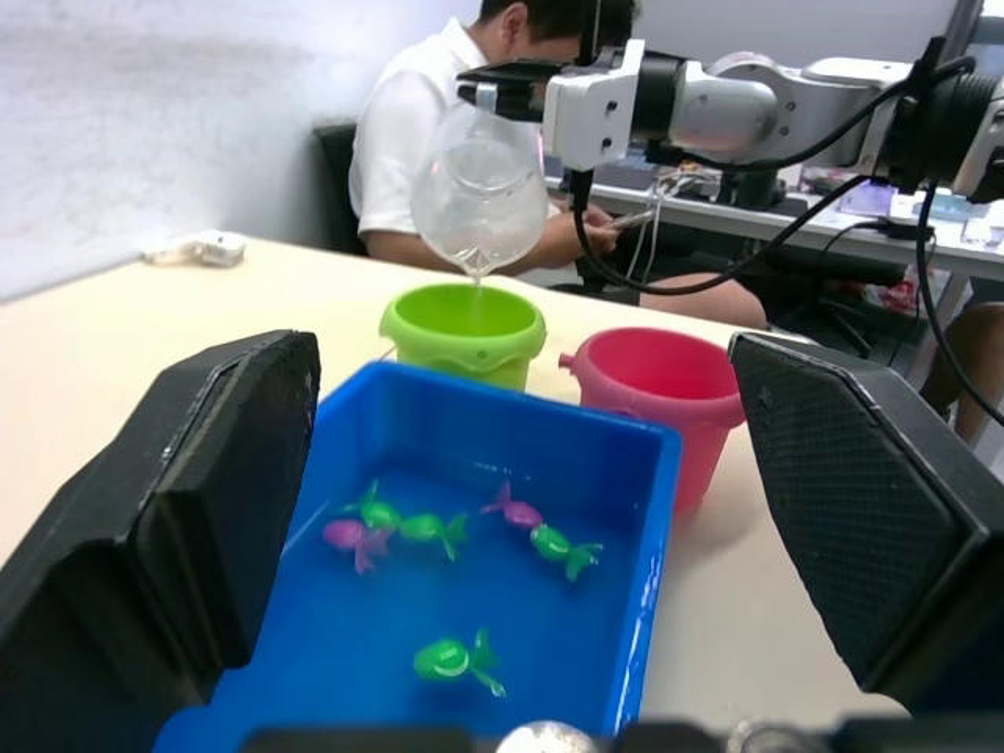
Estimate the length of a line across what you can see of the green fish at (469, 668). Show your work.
True size ≈ 2.9 cm
Edges: (430, 680), (497, 661)
Size in the image = √((497 − 430)² + (680 − 661)²) = 70 px
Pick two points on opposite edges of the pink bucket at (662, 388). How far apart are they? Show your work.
True size ≈ 9.6 cm
Edges: (611, 331), (721, 454)
Size in the image = √((721 − 611)² + (454 − 331)²) = 165 px
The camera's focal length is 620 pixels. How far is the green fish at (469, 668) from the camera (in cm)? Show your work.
Depth = focal length × true size / size in the image = 620 × 2.9 / 70 = 25.7 cm
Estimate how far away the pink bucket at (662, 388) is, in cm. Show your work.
Depth = focal length × true size / size in the image = 620 × 9.6 / 165 = 36.1 cm
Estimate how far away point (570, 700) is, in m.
0.245
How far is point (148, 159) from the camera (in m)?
0.734
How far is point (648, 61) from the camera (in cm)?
32.9
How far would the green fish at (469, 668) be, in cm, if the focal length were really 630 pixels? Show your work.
Depth = focal length × true size / size in the image = 630 × 2.9 / 70 = 26.1 cm
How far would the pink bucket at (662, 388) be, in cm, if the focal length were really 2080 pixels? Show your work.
Depth = focal length × true size / size in the image = 2080 × 9.6 / 165 = 121.0 cm
